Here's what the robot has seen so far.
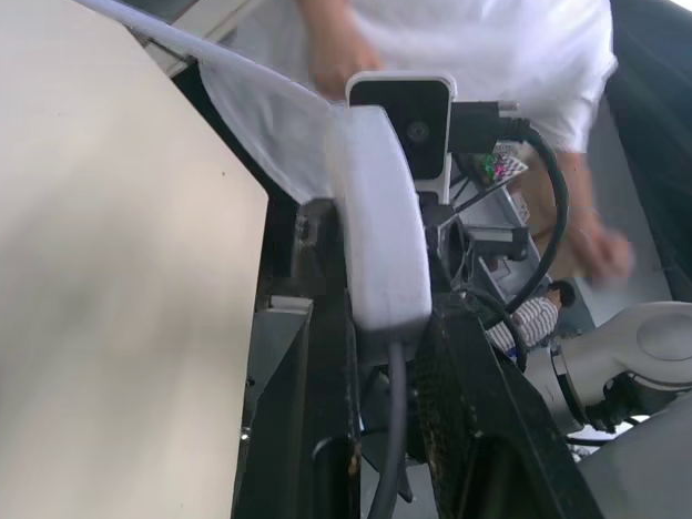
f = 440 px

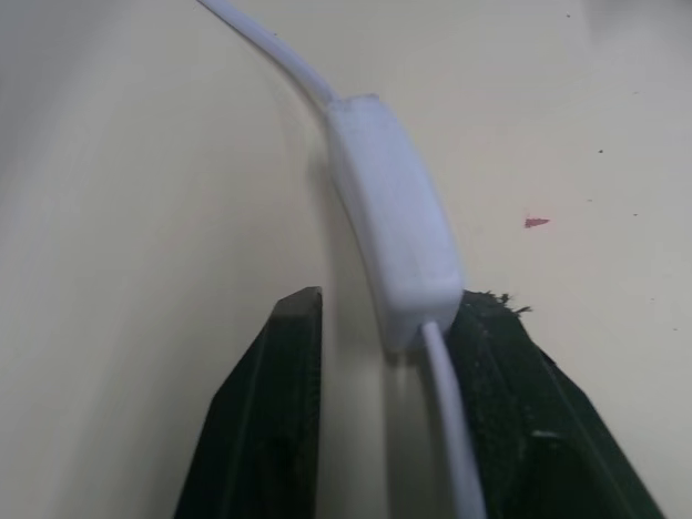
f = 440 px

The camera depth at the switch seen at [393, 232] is 8.4 centimeters.
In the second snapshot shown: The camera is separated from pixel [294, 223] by 11.5 centimeters.
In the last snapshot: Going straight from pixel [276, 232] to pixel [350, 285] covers 2.5 centimeters.
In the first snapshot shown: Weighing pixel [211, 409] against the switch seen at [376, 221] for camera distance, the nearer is the switch seen at [376, 221].
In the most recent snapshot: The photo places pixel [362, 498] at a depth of 8.4 centimeters.
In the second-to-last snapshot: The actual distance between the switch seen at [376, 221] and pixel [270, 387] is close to 3.4 centimeters.
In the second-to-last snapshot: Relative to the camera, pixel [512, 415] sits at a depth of 6.2 centimeters.
